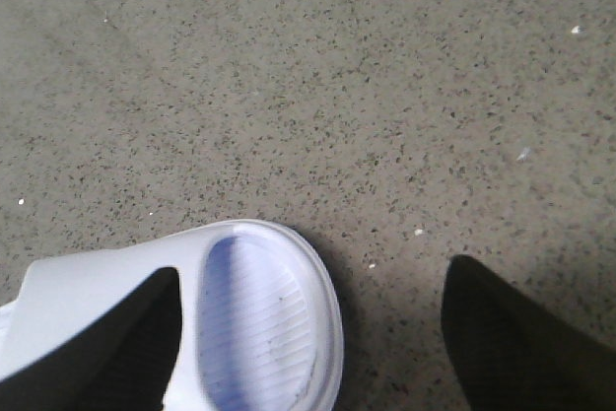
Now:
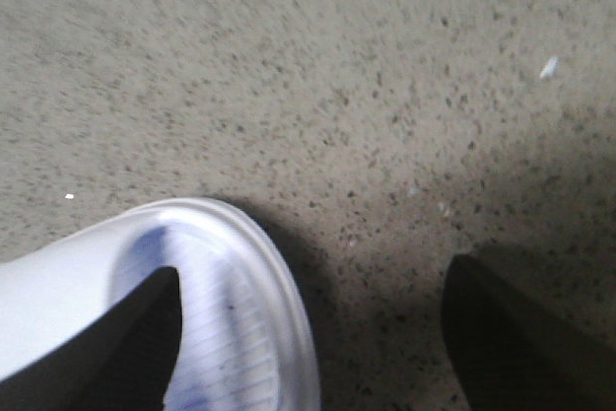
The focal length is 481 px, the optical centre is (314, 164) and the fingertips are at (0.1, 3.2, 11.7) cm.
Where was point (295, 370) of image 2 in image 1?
[328, 340]
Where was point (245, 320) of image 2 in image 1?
[291, 307]
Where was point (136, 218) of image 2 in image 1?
[217, 228]
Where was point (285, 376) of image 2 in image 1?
[319, 344]
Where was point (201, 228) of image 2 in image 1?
[266, 239]
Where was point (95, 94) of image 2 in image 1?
[180, 138]
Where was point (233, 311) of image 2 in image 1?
[282, 301]
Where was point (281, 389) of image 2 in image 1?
[316, 352]
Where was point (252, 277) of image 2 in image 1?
[301, 277]
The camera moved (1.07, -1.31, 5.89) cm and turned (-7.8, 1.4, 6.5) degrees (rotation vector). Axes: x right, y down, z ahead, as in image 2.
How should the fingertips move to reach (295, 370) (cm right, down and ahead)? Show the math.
Same point in image 1: (328, 340)
Lens distortion: small
Without the rotation = (328, 340) rotated by (7.8, -1.4, -6.5) degrees = (331, 267)
Parallax in y = 267 - 370 = -103 px
Pixels from centre = 267 - 164 = 103 px
Depth = (focal length · move down - pixels from centre · move ahead) / parallax = (481 · (-1.31) - 103 · 5.89) / (-103) = (-630.11 - 606.67) / (-103) = -1236.78 / (-103) = 12.0 cm
Right of the camera = (x - centre x) · depth / focal length = (295 - 314) · 12.0 / 481 = -0.5 cm
Down from the camera = (y - centre y) · depth / focal length = (370 - 164) · 12.0 / 481 = 5.1 cm
Offset = (right, down, depth) - fingertips = (-0.5, 5.1, 12.0) - (0.1, 3.2, 11.7) = (-0.6, 1.9, 0.3) cm
Between the fingers? no
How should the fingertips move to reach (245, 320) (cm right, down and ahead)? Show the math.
Same point in image 1: (291, 307)
Lens distortion: small
Without the rotation = (291, 307) rotated by (7.8, -1.4, -6.5) degrees = (292, 241)
Parallax in y = 241 - 320 = -79 px
Pixels from centre = 241 - 164 = 77 px
Depth = (focal length · move down - pixels from centre · move ahead) / parallax = (481 · (-1.31) - 77 · 5.89) / (-79) = (-630.11 - 453.53) / (-79) = -1083.64 / (-79) = 13.7 cm
Right of the camera = (x - centre x) · depth / focal length = (245 - 314) · 13.7 / 481 = -2.0 cm
Down from the camera = (y - centre y) · depth / focal length = (320 - 164) · 13.7 / 481 = 4.4 cm
Offset = (right, down, depth) - fingertips = (-2.0, 4.4, 13.7) - (0.1, 3.2, 11.7) = (-2.1, 1.2, 2.0) cm
Between the fingers? maybe
